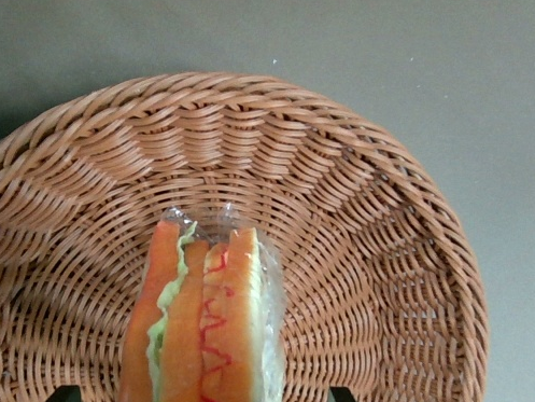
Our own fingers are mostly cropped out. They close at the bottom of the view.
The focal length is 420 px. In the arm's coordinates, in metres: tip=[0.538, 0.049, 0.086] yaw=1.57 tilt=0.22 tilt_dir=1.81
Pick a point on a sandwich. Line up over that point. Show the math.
Sandwich: at (203, 352)
Spot straight below the gripper: (207, 394)
Gap right in the picture ≈ -0.005 m
Gap up in the picture ≈ 0.027 m
Picture right, in the arm's axes = (cos(yaw), sin(yaw)) = (cos(1.57), sin(1.57)) = (0.001, 1.000)
Picture up, in the arm's axes = (-sin(yaw), cos(yaw)) = (-1.000, 0.001)
Move = gap right · picture right + gap up · picture up = -0.005 · (0.001, 1.000) + 0.027 · (-1.000, 0.001) = (-0.027, -0.005) m
New position = tip + move = (0.538, 0.049) + (-0.027, -0.005) = (0.511, 0.044) m
Distance to move = √((-0.027)² + (-0.005)²) = 0.027 m
Already lined up (within 0.02 m)? 0.027 ≥ 0.02, so no
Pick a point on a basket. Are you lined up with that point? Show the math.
Basket: at (20, 265)
Spot straight below the gripper: (207, 394)
Gap right in the picture ≈ -0.083 m
Gap up in the picture ≈ 0.046 m
Picture right, in the arm's axes = (cos(yaw), sin(yaw)) = (cos(1.57), sin(1.57)) = (0.001, 1.000)
Picture up, in the arm's axes = (-sin(yaw), cos(yaw)) = (-1.000, 0.001)
Move = gap right · picture right + gap up · picture up = -0.083 · (0.001, 1.000) + 0.046 · (-1.000, 0.001) = (-0.046, -0.083) m
New position = tip + move = (0.538, 0.049) + (-0.046, -0.083) = (0.492, -0.034) m
Distance to move = √((-0.046)² + (-0.083)²) = 0.095 m
Lined up (within 0.02 m)? 0.095 ≥ 0.02, so no
